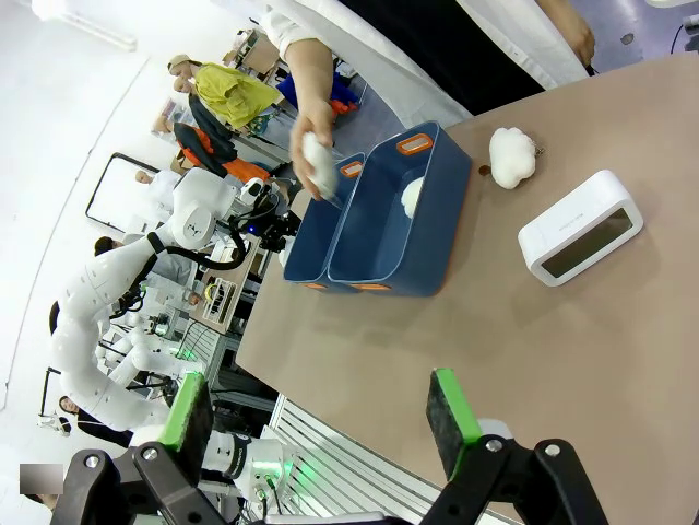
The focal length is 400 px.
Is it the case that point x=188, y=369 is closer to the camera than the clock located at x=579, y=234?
No.
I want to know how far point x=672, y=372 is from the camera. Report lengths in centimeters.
26.7 centimetres.
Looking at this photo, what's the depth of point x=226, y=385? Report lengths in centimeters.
218.4 centimetres.
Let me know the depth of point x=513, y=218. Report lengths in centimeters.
51.0 centimetres.
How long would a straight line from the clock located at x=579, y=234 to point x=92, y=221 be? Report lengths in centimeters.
493.6 centimetres.
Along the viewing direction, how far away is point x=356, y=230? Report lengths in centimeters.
71.6 centimetres.
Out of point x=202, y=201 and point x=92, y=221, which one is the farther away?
Point x=92, y=221.
